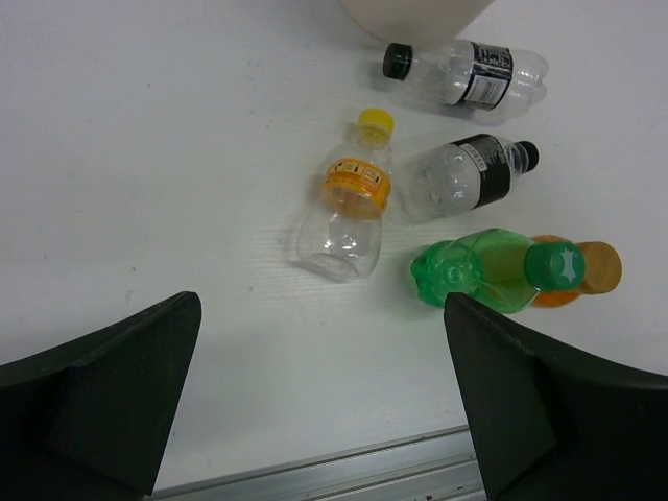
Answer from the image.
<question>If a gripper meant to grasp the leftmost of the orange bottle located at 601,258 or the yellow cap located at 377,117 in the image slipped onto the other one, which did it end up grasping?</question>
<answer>the orange bottle</answer>
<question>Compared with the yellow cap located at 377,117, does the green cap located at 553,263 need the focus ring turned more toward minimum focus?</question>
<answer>yes</answer>
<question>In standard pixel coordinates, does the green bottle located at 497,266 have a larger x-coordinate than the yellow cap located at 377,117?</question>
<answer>yes</answer>
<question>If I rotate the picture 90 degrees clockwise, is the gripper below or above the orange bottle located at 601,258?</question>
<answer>above</answer>
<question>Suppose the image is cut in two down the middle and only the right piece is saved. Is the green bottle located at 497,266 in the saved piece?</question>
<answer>yes</answer>
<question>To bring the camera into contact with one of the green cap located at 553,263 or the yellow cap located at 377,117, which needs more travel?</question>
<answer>the yellow cap</answer>
